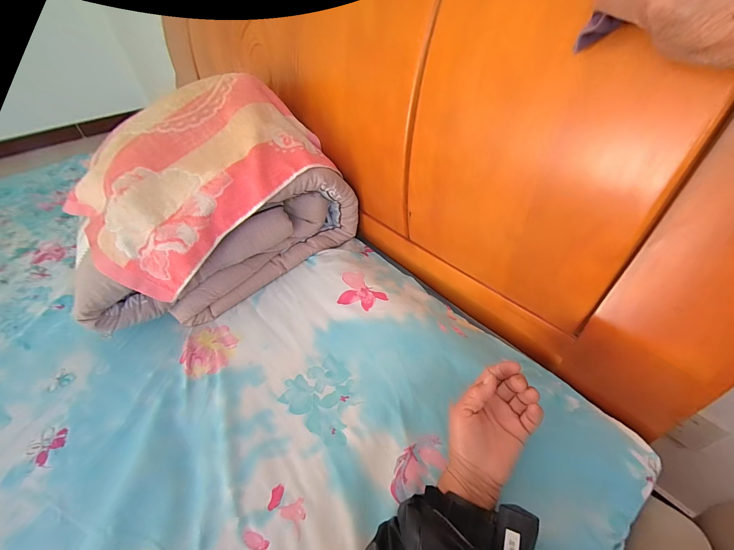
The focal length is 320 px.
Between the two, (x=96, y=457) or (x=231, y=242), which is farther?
(x=231, y=242)

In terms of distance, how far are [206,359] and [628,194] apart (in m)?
0.580

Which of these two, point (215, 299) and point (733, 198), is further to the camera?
point (215, 299)

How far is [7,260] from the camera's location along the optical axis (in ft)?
2.633

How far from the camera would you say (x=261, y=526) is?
35.1cm

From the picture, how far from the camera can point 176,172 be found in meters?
0.522

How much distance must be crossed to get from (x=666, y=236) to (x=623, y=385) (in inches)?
8.00

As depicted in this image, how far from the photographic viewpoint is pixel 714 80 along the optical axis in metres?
0.248

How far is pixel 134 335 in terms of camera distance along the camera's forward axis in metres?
0.545

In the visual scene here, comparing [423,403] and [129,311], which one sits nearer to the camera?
[423,403]

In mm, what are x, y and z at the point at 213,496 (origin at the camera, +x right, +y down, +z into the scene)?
(-176, 255, 372)

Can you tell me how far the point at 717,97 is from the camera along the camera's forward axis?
0.250 meters

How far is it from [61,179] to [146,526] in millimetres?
1283

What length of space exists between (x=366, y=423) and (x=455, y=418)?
4.85 inches

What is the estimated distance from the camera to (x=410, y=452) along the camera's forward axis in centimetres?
40.4

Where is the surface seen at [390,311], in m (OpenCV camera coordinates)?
(0.039, 0.060, 0.531)

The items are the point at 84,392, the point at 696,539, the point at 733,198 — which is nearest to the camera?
the point at 733,198

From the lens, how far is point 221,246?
21.59 inches

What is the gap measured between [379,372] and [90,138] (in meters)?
2.006

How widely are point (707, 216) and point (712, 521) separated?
37.3 centimetres

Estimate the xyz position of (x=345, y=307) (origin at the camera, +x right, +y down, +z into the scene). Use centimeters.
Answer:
(-3.7, 5.6, 54.7)

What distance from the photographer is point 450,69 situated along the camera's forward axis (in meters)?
0.411

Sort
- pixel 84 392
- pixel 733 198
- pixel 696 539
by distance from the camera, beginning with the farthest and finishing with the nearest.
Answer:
pixel 84 392 → pixel 696 539 → pixel 733 198
